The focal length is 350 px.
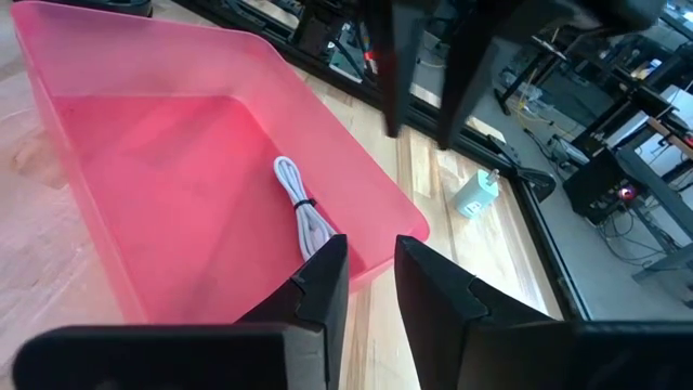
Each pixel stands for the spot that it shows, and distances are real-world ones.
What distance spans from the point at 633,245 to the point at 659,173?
0.746 metres

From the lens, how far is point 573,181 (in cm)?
307.2

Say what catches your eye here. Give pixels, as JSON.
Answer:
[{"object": "whitish cord", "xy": [305, 217]}]

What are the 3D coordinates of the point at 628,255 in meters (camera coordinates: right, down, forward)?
(2.197, 0.471, 2.694)

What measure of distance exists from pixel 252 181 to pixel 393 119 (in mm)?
165

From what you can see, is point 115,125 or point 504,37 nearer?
point 504,37

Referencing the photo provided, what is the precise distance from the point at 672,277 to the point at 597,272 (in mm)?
1023

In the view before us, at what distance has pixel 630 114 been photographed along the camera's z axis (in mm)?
3293

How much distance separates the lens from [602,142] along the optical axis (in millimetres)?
3451

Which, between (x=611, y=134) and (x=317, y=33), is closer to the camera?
(x=317, y=33)

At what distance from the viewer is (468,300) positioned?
0.220 feet

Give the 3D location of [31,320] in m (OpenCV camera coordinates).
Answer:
(-0.148, 0.060, 0.166)

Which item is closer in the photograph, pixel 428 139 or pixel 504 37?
pixel 504 37

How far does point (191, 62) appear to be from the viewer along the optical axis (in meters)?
0.313

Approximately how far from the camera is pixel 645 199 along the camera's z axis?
2812mm

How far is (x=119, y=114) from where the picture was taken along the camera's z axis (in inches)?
10.96

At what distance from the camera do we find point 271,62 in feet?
1.086

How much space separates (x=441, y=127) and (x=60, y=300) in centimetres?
21.2
